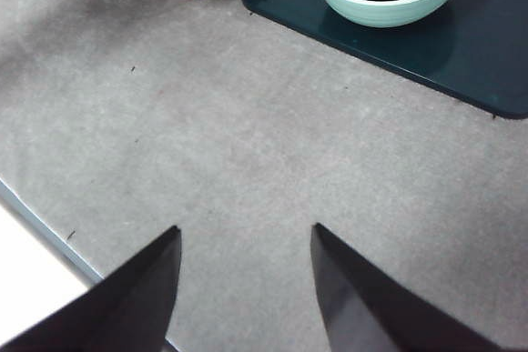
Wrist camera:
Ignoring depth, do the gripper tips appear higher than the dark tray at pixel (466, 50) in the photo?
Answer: No.
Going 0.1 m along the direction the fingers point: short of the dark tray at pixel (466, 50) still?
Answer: yes
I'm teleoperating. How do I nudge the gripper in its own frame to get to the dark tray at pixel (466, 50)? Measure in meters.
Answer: Go 0.165 m to the right, 0.023 m up and 0.205 m forward.
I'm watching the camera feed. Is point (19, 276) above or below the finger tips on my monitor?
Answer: In the picture, point (19, 276) is below the finger tips.
